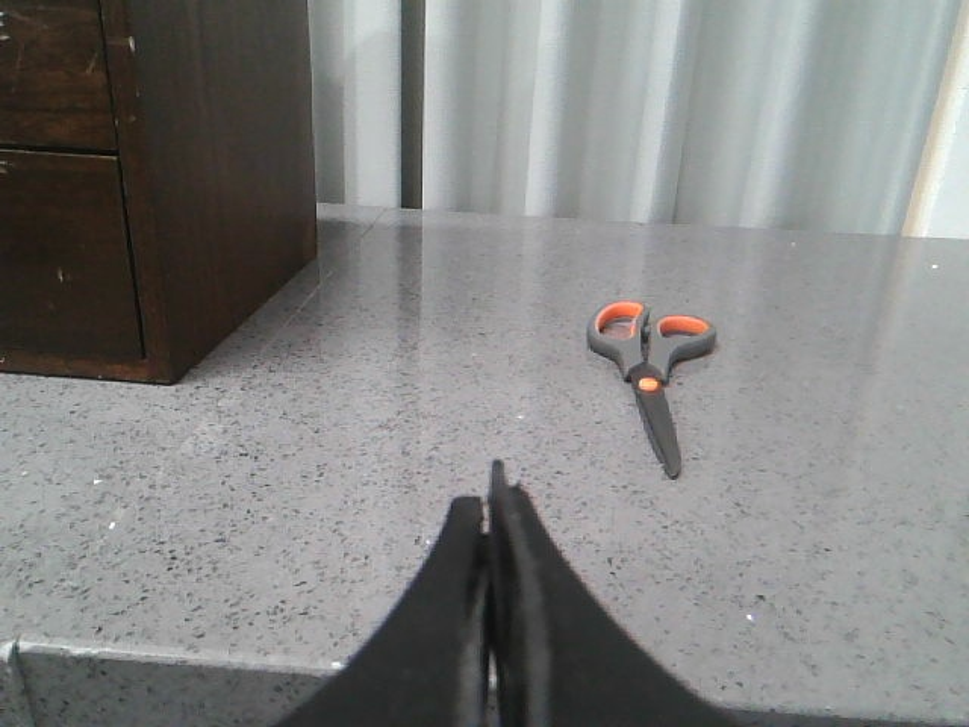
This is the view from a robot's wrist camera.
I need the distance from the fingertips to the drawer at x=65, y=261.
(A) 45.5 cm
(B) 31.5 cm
B
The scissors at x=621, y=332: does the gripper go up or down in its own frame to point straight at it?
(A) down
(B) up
A
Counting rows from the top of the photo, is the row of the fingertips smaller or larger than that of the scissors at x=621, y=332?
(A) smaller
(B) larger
B
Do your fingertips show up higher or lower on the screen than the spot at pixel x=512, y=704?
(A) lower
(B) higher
B
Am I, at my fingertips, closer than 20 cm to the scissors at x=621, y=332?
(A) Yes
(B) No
B
